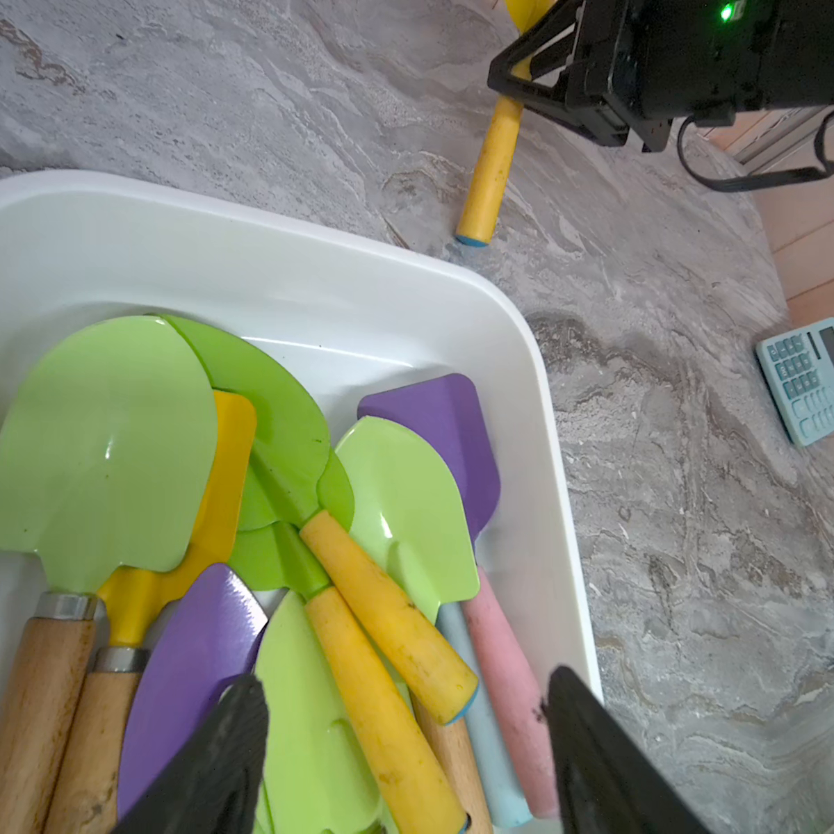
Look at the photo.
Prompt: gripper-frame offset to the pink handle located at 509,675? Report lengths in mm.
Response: The gripper should go 47 mm right, 105 mm down and 81 mm forward.

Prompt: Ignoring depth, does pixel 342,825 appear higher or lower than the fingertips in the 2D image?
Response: Pixel 342,825 is lower in the 2D image.

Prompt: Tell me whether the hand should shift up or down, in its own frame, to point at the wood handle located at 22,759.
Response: For pointing at the wood handle located at 22,759, the required vertical shift in the gripper's frame is down.

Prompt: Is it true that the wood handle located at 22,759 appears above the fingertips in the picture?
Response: No.

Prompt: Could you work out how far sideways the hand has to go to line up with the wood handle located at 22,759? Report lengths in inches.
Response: 4.8 in left, approximately.

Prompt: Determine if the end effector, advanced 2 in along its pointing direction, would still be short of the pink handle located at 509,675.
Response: Yes.

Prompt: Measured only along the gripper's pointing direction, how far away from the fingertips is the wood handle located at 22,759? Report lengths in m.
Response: 0.025 m or so.

